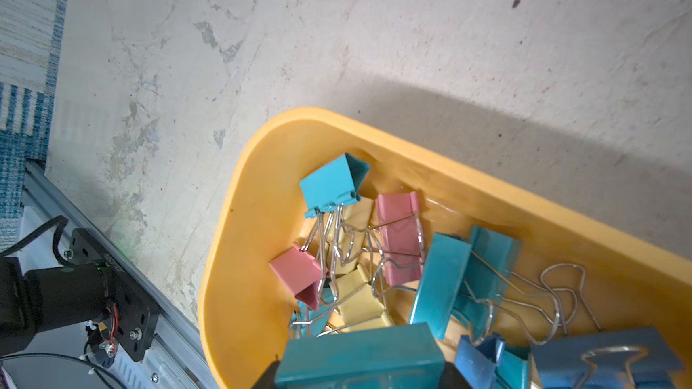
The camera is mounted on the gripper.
[request] From the wrist camera view, how far is the teal binder clip from the fingertips?
[reply] Around 1.8cm to the teal binder clip.
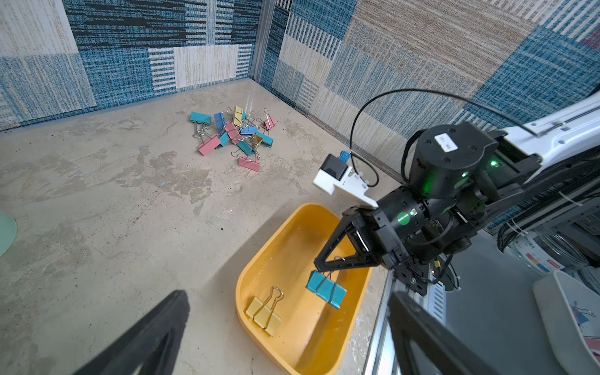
[request] From the wrist camera view, how far is the teal clip at 327,290 from the fingertips?
[reply] Around 21.1cm to the teal clip at 327,290.
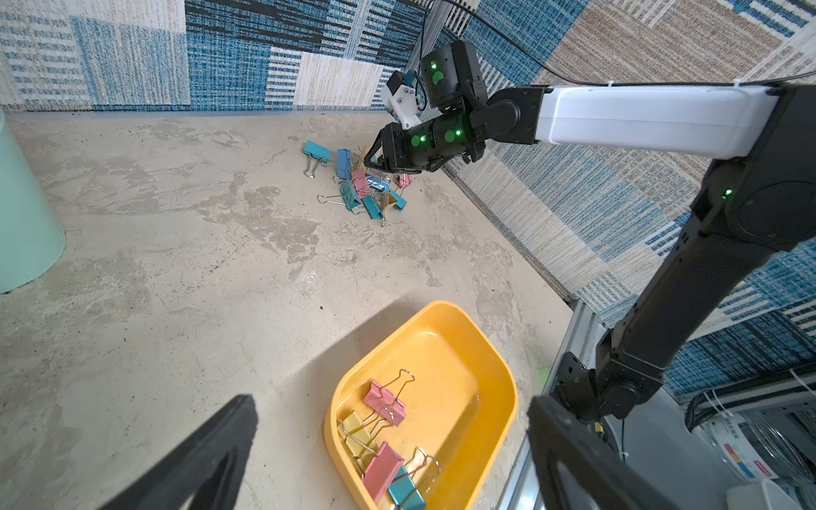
[request] From the wrist camera view, how far is the yellow storage box at 446,353 from the fingertips?
[reply] Around 36.6cm to the yellow storage box at 446,353.
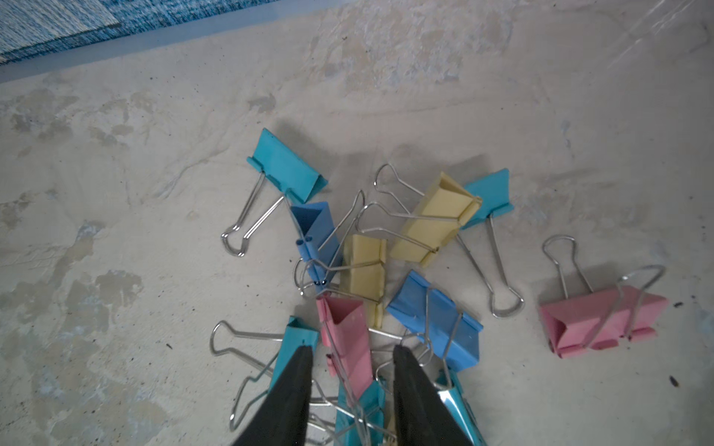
[request] From the wrist camera view, how far is the pink clip at 346,335 from the fingertips?
[reply] Around 2.9cm to the pink clip at 346,335.
